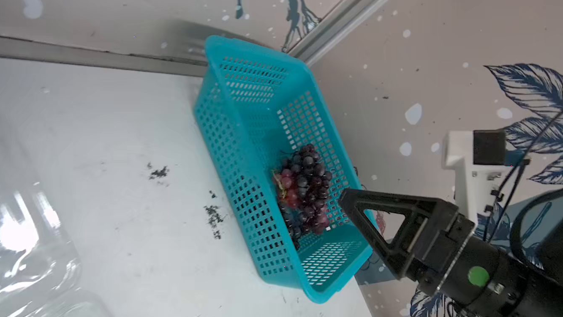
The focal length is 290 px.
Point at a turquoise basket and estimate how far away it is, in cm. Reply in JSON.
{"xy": [262, 113], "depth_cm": 56.4}
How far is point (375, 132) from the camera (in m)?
0.578
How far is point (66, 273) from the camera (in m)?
0.264
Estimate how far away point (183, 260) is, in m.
0.351
